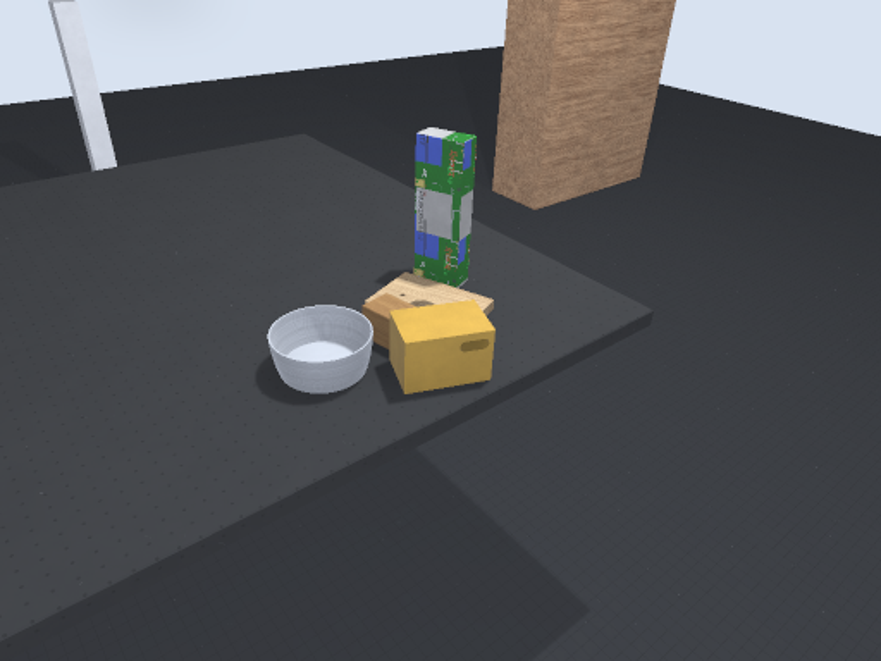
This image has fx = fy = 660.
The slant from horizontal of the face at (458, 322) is 0 deg.
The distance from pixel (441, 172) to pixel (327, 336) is 293 mm.
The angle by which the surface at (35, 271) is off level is 0 deg.
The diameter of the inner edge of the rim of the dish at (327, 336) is 129 mm.
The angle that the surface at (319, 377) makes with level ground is 80 deg.
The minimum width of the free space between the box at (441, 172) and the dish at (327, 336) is 210 mm.
